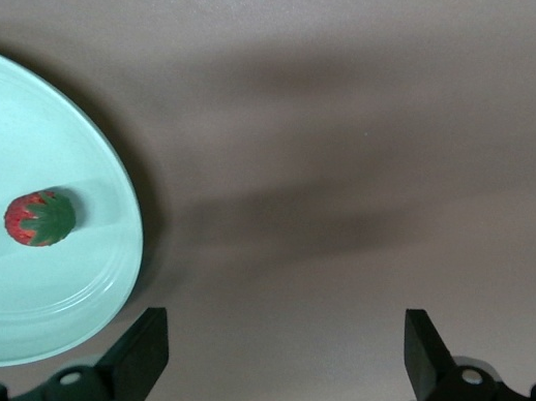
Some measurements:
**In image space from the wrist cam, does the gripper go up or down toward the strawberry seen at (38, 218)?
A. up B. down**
A. up

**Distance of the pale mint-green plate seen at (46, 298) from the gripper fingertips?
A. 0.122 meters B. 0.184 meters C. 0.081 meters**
B. 0.184 meters

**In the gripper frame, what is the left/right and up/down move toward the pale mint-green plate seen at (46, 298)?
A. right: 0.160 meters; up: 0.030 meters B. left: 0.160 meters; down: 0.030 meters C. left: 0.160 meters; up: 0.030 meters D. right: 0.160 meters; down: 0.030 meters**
B. left: 0.160 meters; down: 0.030 meters

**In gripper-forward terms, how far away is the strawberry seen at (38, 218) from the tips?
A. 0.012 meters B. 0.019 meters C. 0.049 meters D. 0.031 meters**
C. 0.049 meters

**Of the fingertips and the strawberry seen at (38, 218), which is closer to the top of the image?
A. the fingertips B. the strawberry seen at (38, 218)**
B. the strawberry seen at (38, 218)

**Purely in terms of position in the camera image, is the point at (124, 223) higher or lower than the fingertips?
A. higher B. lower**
A. higher

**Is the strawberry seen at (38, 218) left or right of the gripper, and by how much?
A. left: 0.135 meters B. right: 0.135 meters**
A. left: 0.135 meters

